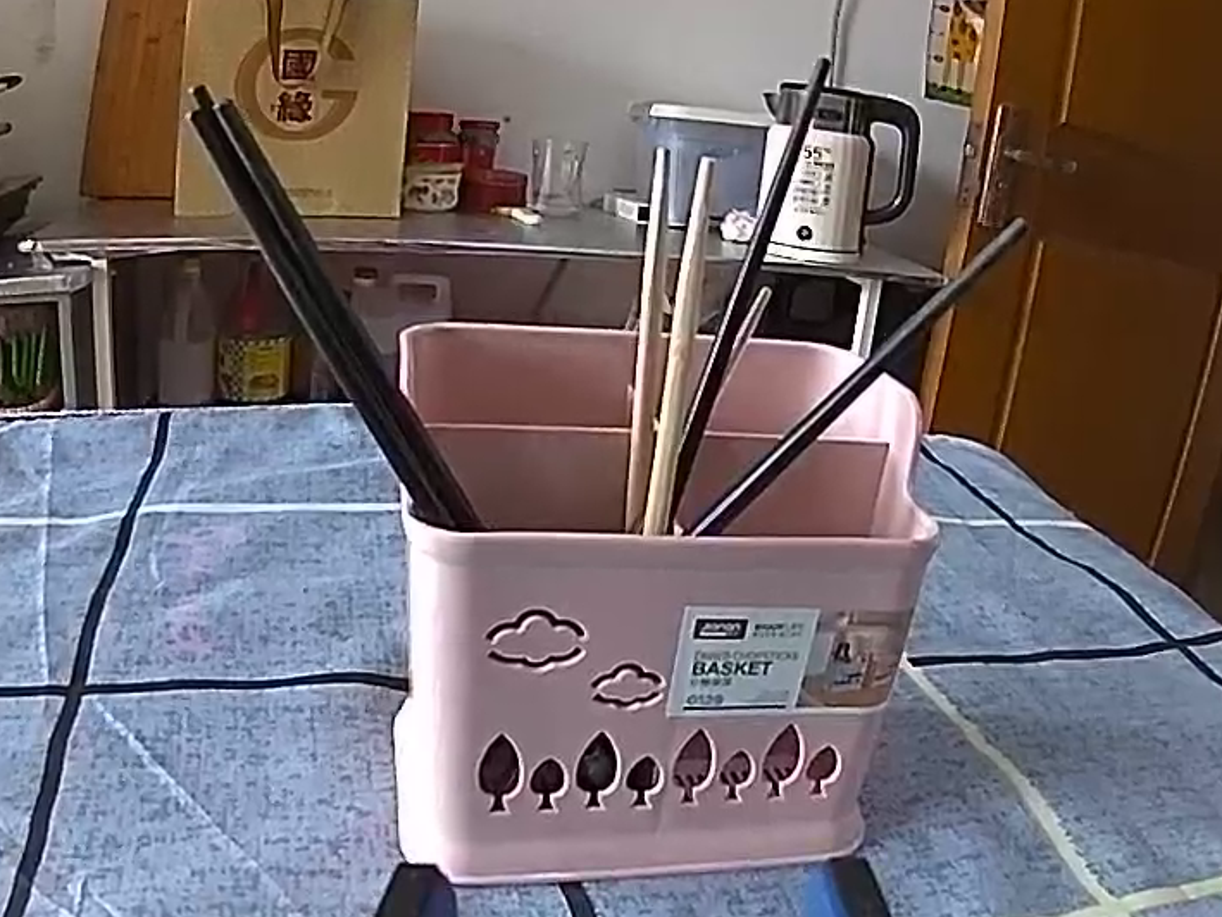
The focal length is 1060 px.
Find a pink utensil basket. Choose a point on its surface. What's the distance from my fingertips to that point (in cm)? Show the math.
Where the fingertips would meet: at (621, 894), depth ≈ 13.1 cm
Pink utensil basket: at (616, 704), depth ≈ 28.6 cm
Ahead = object depth - fingertip depth = 28.6 - 13.1 = 15.5 cm
Right of the fingertips ≈ -0.2 cm
Down from the fingertips ≈ -1.1 cm
Straight-line distance = √(ahead² + right² + down²) = √(15.5² + (-0.2)² + (-1.1)²) = 15.5 cm
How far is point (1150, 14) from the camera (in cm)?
128.3
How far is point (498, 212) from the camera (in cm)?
145.6
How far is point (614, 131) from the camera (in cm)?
159.0
